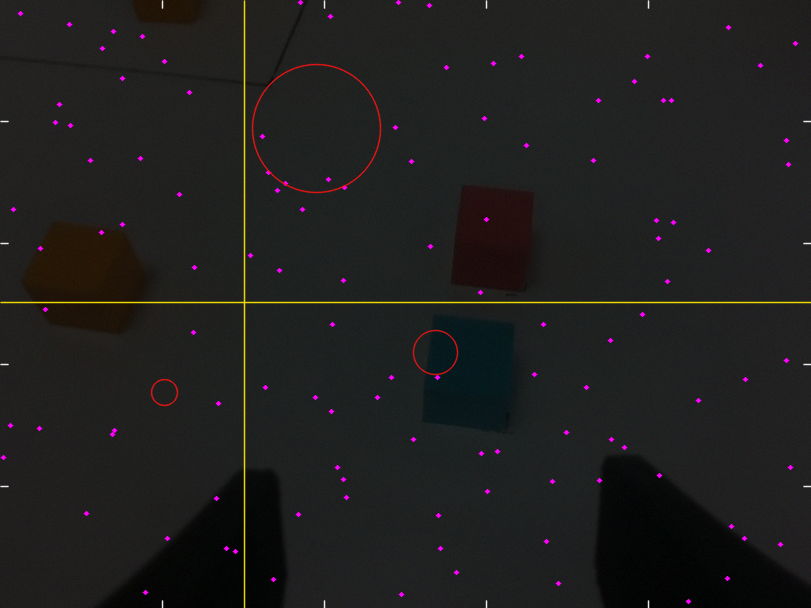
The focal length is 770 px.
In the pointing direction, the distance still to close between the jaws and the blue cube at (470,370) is 228 mm.
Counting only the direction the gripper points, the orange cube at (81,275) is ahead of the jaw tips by 275 mm.
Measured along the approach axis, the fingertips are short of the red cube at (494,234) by 293 mm.
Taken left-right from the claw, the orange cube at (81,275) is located 160 mm to the left.
